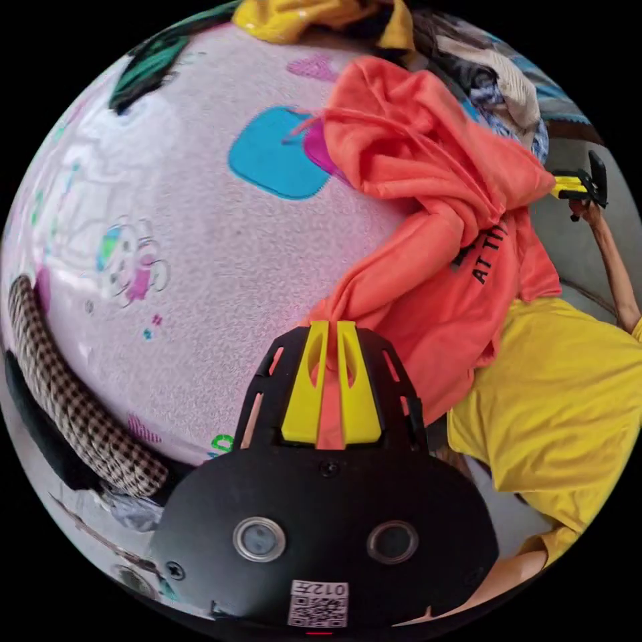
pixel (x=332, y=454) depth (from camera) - 2 in
